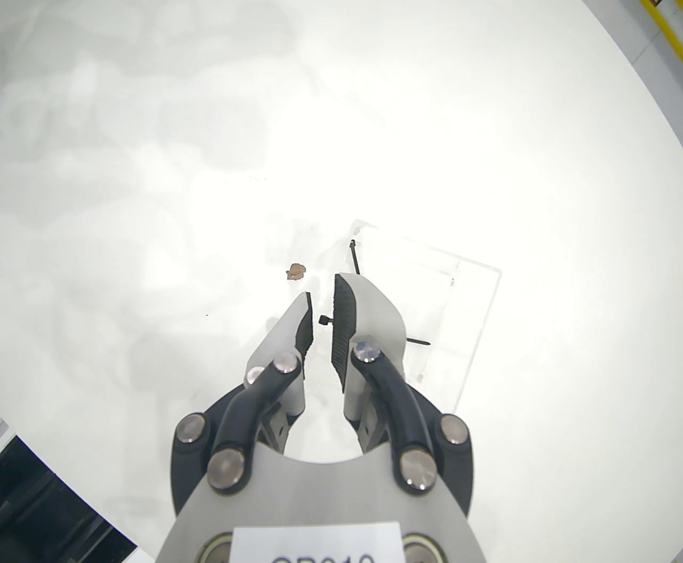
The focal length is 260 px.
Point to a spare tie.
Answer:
[355, 257]

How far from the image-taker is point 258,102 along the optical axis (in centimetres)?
17.5

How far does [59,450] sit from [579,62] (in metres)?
0.511

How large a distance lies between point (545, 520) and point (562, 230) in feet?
0.831

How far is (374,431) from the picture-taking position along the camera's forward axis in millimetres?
74

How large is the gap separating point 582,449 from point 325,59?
14.98 inches

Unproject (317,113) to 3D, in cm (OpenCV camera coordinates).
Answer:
(-1.0, -11.5, 17.8)

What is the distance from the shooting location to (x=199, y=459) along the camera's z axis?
2.46 inches

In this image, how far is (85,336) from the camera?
0.173m

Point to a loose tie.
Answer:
(323, 320)

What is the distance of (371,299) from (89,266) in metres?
0.195

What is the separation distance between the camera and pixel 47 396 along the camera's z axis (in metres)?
0.172

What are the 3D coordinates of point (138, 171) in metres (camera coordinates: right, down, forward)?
(-0.132, -0.072, 0.172)

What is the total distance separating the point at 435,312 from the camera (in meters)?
0.190

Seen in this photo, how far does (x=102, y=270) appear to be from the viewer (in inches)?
6.80

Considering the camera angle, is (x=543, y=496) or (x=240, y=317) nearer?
(x=240, y=317)

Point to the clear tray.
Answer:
[480,297]

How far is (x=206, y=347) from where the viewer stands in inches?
7.08

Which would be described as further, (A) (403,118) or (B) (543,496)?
(B) (543,496)
